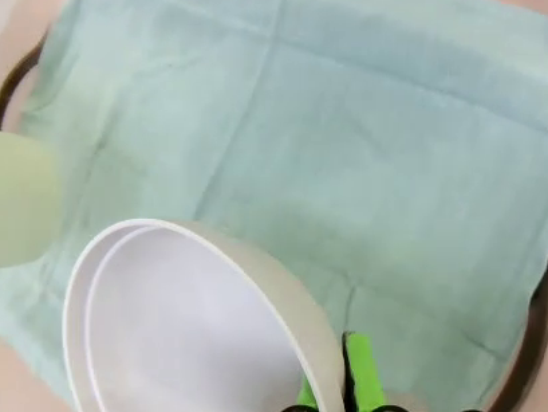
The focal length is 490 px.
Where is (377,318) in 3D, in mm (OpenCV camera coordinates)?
(54, 59, 247)

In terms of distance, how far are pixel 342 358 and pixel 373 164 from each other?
0.151 meters

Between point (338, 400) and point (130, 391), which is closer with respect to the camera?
point (338, 400)

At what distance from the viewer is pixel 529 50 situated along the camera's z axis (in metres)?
0.233

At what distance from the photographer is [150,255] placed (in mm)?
167

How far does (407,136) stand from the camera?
251 millimetres

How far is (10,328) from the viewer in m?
0.373

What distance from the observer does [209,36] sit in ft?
1.009

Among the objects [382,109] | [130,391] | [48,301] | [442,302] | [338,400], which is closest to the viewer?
[338,400]

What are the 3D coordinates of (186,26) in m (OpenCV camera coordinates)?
(-0.061, -0.122, 0.315)

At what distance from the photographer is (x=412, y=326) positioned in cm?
24.0

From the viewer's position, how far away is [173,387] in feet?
0.584

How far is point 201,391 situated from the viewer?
0.177 m

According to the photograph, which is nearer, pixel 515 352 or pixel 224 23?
pixel 515 352

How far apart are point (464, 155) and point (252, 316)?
14.4cm

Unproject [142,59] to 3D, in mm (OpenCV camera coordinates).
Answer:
(-95, -104, 331)

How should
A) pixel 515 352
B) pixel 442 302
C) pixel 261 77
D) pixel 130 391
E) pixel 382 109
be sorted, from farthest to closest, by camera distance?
pixel 261 77, pixel 382 109, pixel 442 302, pixel 515 352, pixel 130 391

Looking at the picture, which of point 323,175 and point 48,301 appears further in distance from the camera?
point 48,301

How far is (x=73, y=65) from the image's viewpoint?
356 mm

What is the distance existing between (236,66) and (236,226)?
0.100 metres

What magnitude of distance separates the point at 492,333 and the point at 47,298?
0.302 metres

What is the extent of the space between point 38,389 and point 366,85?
34.6 centimetres

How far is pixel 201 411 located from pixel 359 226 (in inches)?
5.11
